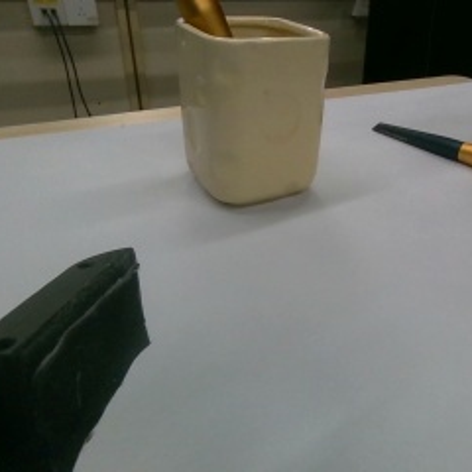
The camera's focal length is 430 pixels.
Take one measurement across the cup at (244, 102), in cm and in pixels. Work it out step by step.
Real span ≈ 9.4 cm
Edges: (181, 102), (323, 102)
Apparent span = 323 - 181 = 142 px
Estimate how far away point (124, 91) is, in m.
1.397
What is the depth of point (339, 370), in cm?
18.8
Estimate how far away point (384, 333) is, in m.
0.209
